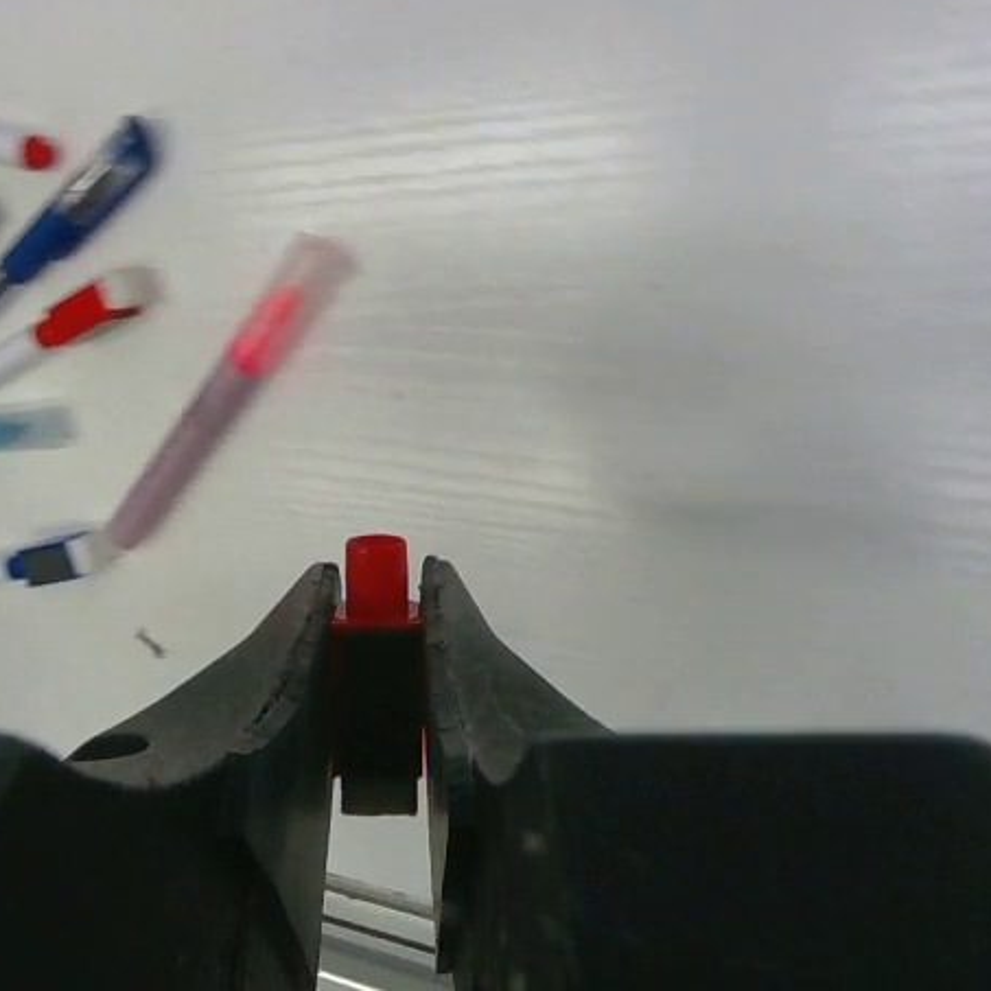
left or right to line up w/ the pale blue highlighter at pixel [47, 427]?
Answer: Left
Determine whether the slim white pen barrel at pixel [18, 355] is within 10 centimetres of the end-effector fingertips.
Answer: No
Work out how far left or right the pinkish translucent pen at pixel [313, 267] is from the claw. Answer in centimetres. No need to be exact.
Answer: 2 centimetres to the left
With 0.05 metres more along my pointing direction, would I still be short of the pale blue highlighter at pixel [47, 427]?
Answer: Yes
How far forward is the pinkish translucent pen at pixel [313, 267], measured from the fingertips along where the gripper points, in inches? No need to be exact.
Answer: About 4 inches
